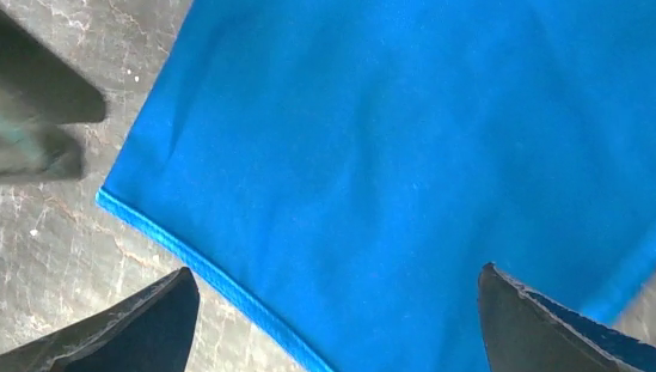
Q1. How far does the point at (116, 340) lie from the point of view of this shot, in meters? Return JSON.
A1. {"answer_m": 0.096}

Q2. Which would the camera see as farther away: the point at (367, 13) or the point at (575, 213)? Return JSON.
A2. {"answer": "point at (367, 13)"}

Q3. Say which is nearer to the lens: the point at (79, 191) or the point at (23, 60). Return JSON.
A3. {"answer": "point at (23, 60)"}

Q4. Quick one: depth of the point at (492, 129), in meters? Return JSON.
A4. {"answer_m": 0.218}

